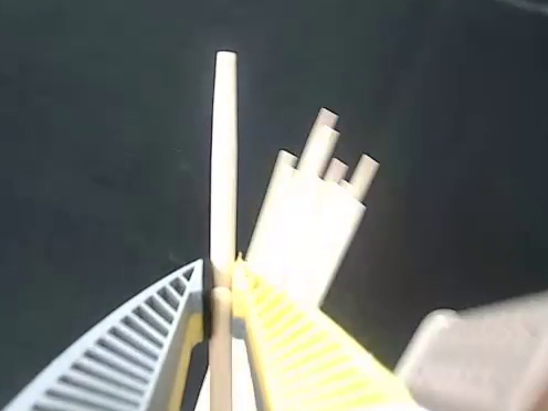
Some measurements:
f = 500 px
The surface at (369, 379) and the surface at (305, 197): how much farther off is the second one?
26.9 cm
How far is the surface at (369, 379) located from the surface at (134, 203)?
28.8 cm
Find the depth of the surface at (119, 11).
39.0 cm
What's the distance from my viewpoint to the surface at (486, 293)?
34.9 cm
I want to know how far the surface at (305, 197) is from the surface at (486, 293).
13.5 cm
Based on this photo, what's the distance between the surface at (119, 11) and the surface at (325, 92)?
17.6 cm
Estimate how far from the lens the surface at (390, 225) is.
35.7 cm
